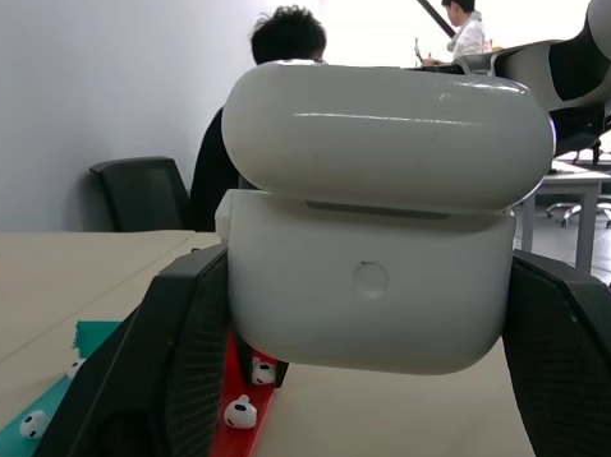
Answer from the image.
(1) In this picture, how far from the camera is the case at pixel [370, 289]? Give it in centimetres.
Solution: 8.6 centimetres.
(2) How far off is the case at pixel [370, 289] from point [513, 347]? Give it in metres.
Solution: 0.029 metres.
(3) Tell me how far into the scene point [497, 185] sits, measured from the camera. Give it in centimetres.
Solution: 7.6 centimetres.
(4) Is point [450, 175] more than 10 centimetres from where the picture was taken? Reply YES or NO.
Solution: NO.
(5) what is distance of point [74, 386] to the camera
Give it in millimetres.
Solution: 64 millimetres.
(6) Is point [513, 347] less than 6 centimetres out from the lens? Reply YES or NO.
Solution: NO.
